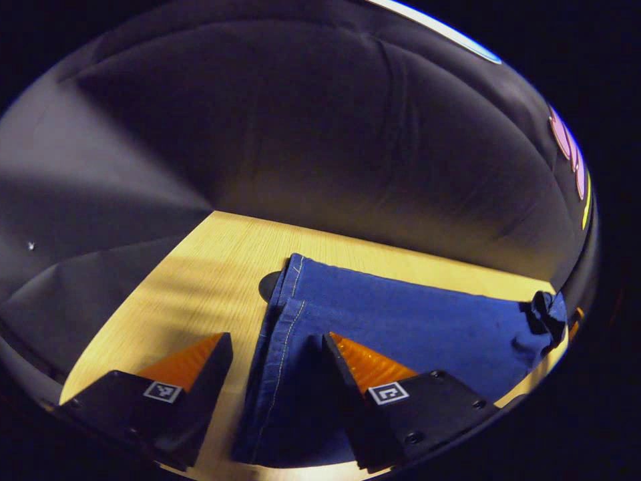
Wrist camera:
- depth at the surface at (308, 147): 19.2 cm
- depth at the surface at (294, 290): 19.5 cm
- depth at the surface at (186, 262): 19.4 cm
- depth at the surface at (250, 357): 13.2 cm
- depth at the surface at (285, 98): 14.8 cm
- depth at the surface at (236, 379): 11.3 cm
